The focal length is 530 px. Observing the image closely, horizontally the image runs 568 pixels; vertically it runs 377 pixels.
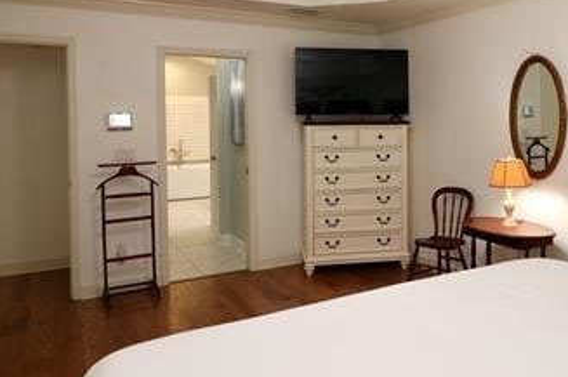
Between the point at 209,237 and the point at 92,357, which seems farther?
the point at 209,237

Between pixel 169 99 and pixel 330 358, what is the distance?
7912 millimetres

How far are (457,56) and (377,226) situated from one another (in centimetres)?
165

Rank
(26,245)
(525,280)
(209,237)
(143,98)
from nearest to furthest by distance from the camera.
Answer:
(525,280)
(143,98)
(26,245)
(209,237)

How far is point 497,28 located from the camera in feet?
12.2

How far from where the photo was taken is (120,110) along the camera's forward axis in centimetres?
448

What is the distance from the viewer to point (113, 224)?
462 centimetres

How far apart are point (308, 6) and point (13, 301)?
10.7ft

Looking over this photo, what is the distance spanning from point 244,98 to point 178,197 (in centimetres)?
421

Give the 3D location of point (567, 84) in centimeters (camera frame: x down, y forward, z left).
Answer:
(-69, 323, -189)

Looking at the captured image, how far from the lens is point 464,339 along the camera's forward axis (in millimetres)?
1593

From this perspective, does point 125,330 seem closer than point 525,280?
No

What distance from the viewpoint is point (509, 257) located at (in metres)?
3.92

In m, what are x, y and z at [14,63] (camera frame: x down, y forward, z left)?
(-1.15, 5.10, 2.36)

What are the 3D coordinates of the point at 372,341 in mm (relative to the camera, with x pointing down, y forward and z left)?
(453, 1626, -275)

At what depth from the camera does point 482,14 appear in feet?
12.6

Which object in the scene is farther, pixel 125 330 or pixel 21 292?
pixel 21 292

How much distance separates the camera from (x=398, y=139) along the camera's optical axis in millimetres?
4607

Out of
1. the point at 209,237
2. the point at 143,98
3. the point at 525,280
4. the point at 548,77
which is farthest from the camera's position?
the point at 209,237

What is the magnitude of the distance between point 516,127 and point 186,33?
284 centimetres

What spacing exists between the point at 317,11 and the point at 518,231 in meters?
2.49

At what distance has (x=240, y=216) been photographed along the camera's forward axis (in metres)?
5.80

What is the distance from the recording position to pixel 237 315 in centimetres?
404
